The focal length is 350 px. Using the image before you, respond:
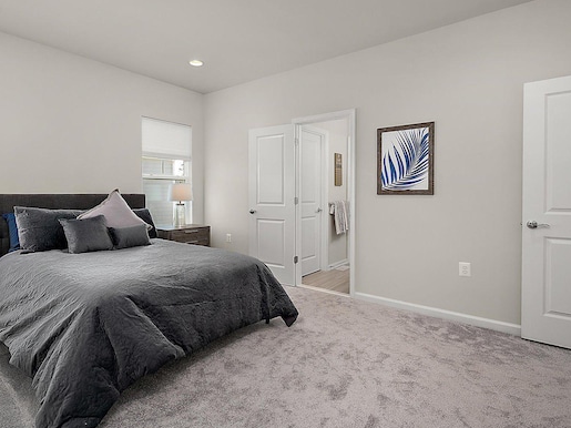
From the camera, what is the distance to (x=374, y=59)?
3.67 meters

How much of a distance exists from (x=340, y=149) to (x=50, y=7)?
4213 mm

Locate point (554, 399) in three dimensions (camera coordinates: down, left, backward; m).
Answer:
(1.02, -1.47, -2.00)

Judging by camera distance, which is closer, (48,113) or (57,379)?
(57,379)

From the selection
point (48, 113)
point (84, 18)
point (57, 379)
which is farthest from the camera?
point (48, 113)

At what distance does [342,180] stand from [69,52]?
164 inches

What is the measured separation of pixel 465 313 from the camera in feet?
10.6

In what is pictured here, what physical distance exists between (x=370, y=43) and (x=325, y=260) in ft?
9.89

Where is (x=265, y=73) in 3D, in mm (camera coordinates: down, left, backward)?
(-1745, 257, -4372)

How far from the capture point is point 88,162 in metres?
3.79

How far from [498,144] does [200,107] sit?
3.83m

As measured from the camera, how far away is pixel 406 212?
11.6 feet

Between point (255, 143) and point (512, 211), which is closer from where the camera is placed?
point (512, 211)

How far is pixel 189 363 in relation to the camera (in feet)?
7.52

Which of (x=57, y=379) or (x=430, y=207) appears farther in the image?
(x=430, y=207)

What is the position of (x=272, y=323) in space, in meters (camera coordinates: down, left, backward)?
(0.96, 0.12, -3.07)

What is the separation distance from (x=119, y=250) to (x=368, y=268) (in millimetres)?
2493

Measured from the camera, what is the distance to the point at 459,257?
3252 mm

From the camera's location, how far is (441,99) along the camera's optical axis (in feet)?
10.8

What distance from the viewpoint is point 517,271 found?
2982mm

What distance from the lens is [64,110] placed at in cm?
358

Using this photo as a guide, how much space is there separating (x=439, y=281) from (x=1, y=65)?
4546 millimetres

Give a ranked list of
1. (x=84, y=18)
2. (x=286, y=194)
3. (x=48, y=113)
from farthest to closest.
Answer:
(x=286, y=194) > (x=48, y=113) > (x=84, y=18)
